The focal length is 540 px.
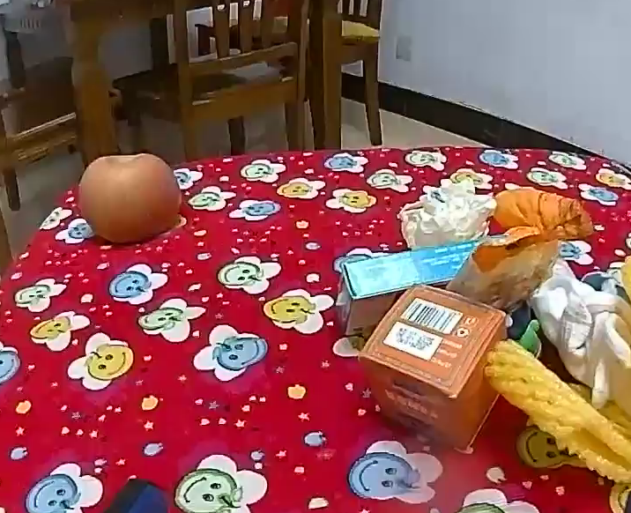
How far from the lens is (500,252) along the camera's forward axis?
19.7 cm

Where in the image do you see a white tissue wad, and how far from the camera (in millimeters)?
(447, 212), 309 millimeters

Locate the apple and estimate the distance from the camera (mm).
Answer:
(131, 197), 368 mm

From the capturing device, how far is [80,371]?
270 millimetres

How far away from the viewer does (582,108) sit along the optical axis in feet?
5.421

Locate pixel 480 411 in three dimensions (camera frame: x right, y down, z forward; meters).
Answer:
(0.068, 0.064, 0.211)

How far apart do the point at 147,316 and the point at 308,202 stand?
16.6 cm

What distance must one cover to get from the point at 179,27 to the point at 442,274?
1.058 metres

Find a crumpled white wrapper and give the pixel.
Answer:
[592, 327]

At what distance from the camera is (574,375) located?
0.219 meters

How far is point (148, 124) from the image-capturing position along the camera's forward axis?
1626mm

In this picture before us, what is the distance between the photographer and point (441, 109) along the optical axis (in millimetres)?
2128

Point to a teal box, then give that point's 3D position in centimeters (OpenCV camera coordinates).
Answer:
(407, 270), at (4.3, 0.6, 25.4)

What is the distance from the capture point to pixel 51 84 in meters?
1.757

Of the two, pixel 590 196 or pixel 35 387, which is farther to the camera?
pixel 590 196

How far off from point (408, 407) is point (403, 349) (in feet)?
0.091

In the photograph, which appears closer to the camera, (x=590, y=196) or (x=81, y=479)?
(x=81, y=479)

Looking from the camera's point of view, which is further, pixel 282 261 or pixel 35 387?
pixel 282 261

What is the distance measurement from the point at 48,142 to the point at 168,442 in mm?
1180

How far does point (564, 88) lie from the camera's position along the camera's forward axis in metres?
1.677

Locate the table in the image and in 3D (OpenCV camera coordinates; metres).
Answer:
(248, 450), at (-0.031, 0.083, 0.223)

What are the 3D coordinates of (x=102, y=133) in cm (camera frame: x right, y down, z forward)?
(-50.1, -29.4, 118.0)

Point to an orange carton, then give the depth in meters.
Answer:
(438, 362), 0.195 meters
